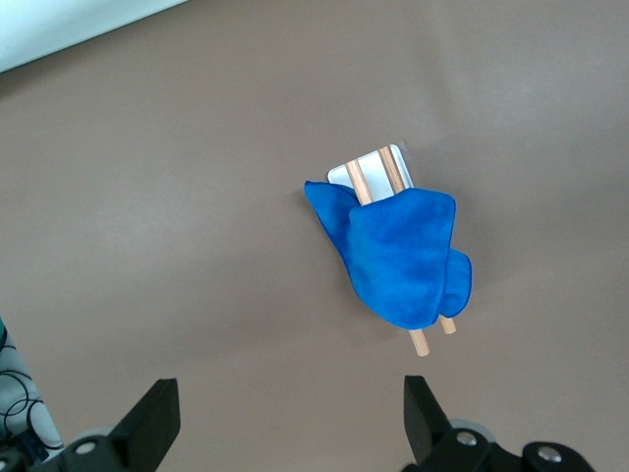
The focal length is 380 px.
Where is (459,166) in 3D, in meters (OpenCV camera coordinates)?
(0.196, -0.102, 0.524)

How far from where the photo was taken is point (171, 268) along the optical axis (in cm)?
57.9

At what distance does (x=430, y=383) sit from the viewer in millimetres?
577

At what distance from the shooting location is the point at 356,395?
58.9 centimetres

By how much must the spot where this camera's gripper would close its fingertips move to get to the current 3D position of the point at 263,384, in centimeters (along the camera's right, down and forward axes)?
(-7.4, 16.5, 43.3)

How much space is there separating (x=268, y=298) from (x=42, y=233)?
1.202ft

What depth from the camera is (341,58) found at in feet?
1.683

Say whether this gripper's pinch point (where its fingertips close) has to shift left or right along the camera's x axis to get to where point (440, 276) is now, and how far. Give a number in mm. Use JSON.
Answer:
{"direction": "right", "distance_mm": 145}

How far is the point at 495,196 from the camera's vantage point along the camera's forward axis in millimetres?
526

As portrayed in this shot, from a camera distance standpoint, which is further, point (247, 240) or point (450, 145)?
point (247, 240)

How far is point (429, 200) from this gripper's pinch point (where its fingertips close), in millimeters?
328

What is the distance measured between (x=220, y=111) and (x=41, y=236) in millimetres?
344

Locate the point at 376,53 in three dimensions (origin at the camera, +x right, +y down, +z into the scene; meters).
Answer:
(0.080, -0.250, 0.509)

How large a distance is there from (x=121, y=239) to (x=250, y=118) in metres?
0.269

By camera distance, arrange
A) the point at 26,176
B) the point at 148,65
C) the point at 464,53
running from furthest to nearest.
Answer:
the point at 26,176, the point at 148,65, the point at 464,53

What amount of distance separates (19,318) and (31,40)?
418mm

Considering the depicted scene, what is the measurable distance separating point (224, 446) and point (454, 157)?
57.4 cm

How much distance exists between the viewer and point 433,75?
1.665 feet

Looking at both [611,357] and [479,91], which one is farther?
[611,357]

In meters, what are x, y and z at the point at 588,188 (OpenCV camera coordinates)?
(0.369, -0.071, 0.515)

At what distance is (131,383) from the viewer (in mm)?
614

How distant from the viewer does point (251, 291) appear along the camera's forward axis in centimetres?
57.5

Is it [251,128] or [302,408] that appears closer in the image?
[251,128]

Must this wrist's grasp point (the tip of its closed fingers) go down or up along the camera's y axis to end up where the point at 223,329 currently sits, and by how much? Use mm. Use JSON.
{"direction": "down", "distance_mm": 76}

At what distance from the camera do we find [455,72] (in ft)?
1.656

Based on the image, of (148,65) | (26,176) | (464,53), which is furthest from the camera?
(26,176)

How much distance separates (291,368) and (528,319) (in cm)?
35.9
